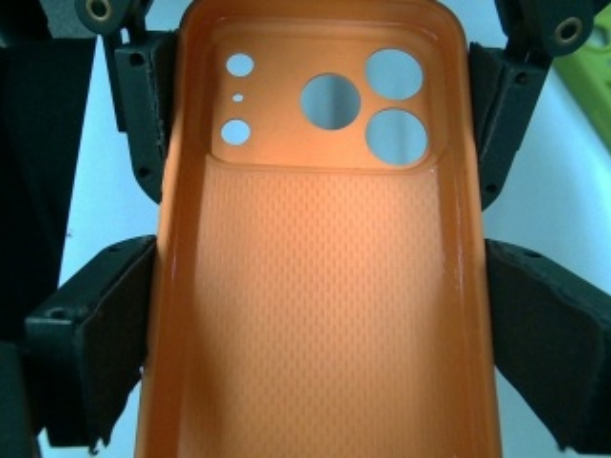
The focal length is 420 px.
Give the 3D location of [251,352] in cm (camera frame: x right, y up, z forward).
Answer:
(-1.1, -2.5, 8.4)

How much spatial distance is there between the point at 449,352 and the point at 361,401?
20 mm

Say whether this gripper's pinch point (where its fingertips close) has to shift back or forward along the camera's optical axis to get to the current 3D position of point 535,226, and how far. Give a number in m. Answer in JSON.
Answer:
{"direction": "forward", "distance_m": 0.069}

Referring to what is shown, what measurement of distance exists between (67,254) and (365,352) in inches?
5.56

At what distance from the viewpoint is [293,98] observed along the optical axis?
0.323 feet

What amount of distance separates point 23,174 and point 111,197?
9.7 centimetres

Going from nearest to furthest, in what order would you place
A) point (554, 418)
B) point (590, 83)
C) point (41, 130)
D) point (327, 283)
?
point (554, 418), point (327, 283), point (590, 83), point (41, 130)

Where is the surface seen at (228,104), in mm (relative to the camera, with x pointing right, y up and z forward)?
(-18, 30, 97)

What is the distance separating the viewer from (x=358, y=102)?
101mm

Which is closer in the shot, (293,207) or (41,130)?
(293,207)

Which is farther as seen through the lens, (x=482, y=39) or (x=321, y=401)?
(x=482, y=39)

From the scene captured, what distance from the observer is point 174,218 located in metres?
0.085

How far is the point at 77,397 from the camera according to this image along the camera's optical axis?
57mm

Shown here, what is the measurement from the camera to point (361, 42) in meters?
0.102

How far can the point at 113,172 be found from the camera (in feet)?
0.590

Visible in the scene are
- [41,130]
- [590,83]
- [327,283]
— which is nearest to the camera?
[327,283]

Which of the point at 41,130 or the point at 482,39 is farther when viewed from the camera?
the point at 41,130

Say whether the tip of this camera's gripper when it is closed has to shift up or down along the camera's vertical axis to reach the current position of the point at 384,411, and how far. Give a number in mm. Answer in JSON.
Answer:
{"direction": "down", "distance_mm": 30}

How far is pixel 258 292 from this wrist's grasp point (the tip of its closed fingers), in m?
0.028

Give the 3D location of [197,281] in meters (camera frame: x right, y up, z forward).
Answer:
(-0.023, -0.011, 0.087)

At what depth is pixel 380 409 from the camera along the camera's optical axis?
0.273 ft

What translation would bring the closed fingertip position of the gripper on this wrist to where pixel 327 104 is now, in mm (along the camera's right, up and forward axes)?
(10, 65, 83)

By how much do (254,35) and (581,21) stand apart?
0.220ft

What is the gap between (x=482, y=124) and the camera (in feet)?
0.292

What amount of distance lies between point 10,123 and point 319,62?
0.228 metres

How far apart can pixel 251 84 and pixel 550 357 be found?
0.267 ft

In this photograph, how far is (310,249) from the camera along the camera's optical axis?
0.299 feet
